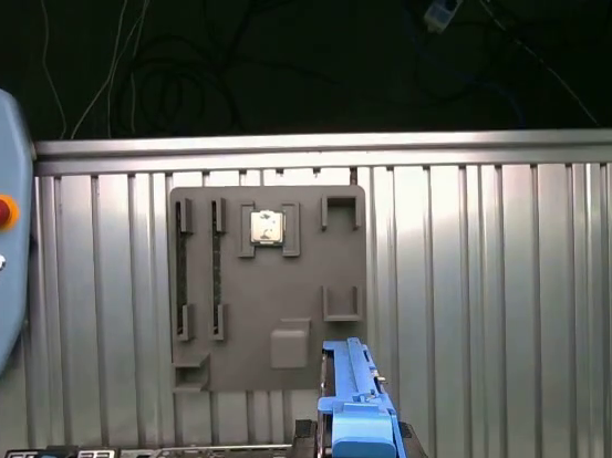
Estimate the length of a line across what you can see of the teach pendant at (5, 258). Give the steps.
Actual size ≈ 27.9 cm
Opposite edges: (5, 92), (5, 368)
Size in pixels = 368 − 92 = 276 px
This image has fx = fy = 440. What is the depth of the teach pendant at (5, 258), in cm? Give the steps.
Depth = focal length × actual size / size in pixels = 440 × 27.9 / 276 = 44.5 cm
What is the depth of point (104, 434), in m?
0.476
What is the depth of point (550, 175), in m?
0.484
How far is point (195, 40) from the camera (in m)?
1.297
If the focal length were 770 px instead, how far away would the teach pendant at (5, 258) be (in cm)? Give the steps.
Depth = focal length × actual size / size in pixels = 770 × 27.9 / 276 = 77.8 cm
